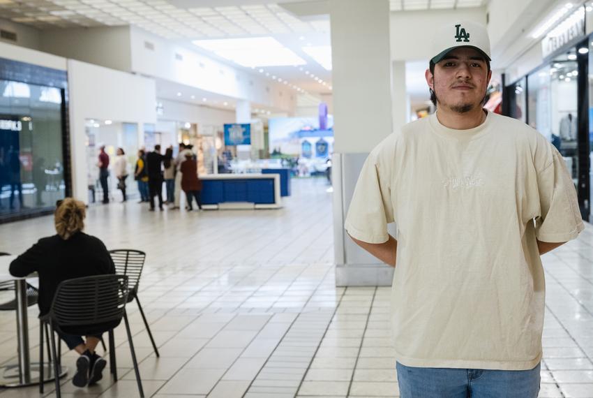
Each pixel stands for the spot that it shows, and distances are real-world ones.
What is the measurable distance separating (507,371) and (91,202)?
62.9 feet

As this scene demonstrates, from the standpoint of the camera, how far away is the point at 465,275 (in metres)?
1.75

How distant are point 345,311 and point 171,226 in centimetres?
803

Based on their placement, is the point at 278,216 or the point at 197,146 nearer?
the point at 278,216

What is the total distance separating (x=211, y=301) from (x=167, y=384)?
2.36 m

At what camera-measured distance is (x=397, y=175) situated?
1848 millimetres

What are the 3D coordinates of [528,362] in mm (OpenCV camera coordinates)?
(548, 386, 1767)

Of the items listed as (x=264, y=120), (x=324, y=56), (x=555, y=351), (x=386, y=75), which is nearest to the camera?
(x=555, y=351)

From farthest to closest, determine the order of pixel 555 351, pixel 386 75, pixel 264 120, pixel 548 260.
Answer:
pixel 264 120, pixel 548 260, pixel 386 75, pixel 555 351

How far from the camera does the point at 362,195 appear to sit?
74.5 inches

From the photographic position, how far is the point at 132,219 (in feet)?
50.0

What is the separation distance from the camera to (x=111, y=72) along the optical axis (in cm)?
2038

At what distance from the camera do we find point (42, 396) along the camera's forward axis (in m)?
4.18

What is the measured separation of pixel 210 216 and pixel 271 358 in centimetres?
1085

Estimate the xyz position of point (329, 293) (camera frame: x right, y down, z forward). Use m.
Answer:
(0.30, 0.86, 6.82)

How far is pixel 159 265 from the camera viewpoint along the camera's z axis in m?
8.84

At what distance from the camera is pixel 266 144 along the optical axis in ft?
155

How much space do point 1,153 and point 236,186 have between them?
16.6ft

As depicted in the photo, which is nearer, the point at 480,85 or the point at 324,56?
the point at 480,85

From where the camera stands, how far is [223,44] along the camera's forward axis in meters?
25.1

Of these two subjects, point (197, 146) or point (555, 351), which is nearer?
point (555, 351)

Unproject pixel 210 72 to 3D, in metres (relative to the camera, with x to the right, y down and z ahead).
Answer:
(-3.27, -4.77, 28.34)

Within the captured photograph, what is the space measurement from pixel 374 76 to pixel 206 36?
55.3 ft
